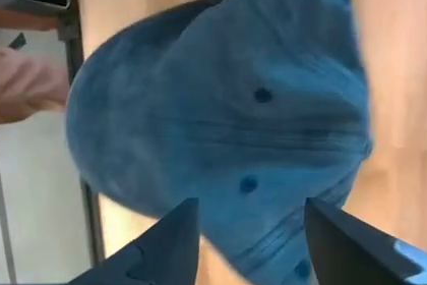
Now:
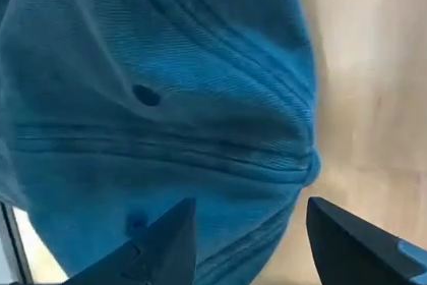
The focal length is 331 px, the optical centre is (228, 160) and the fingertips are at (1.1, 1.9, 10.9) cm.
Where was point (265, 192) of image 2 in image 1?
[337, 161]
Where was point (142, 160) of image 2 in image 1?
[247, 146]
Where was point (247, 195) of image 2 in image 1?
[324, 164]
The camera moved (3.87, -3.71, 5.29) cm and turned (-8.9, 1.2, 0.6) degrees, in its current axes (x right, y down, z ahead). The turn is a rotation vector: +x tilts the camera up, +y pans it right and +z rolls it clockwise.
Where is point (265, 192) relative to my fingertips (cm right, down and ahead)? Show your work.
Same point in image 1: (337, 161)
Lens distortion: small
Corrected for the turn = (337, 161) rotated by (8.9, -1.2, -0.6) degrees = (330, 108)
Shift in y = 108 - 192 = -84 px
Pixels from centre = 108 - 160 = -52 px
Depth = (focal length · move down - pixels from centre · move ahead) / shift = (331 · (-3.71) - (-52) · 5.29) / (-84) = (-1228.01 - (-275.08)) / (-84) = -952.93 / (-84) = 11.3 cm
Right of the camera = (x - centre x) · depth / focal length = (265 - 228) · 11.3 / 331 = 1.3 cm
Down from the camera = (y - centre y) · depth / focal length = (192 - 160) · 11.3 / 331 = 1.1 cm
From the fingertips = (right, down, depth) - fingertips = (1.3, 1.1, 11.3) - (1.1, 1.9, 10.9) = (0.2, -0.8, 0.4) cm
Between the fingers? maybe
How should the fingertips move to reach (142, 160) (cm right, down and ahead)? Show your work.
Same point in image 1: (247, 146)
Lens distortion: small
Corrected for the turn = (247, 146) rotated by (8.9, -1.2, -0.6) degrees = (240, 94)
Shift in x = 240 - 142 = 98 px
Pixels from centre = 240 - 228 = 12 px
Depth = (focal length · move right - pixels from centre · move ahead) / shift = (331 · 3.87 - 12 · 5.29) / 98 = (1280.97 - 63.48) / 98 = 1217.49 / 98 = 12.4 cm
Right of the camera = (x - centre x) · depth / focal length = (142 - 228) · 12.4 / 331 = -3.2 cm
Down from the camera = (y - centre y) · depth / focal length = (160 - 160) · 12.4 / 331 = 0.0 cm
From the fingertips = (right, down, depth) - fingertips = (-3.2, 0.0, 12.4) - (1.1, 1.9, 10.9) = (-4.3, -1.9, 1.5) cm
Between the fingers? no
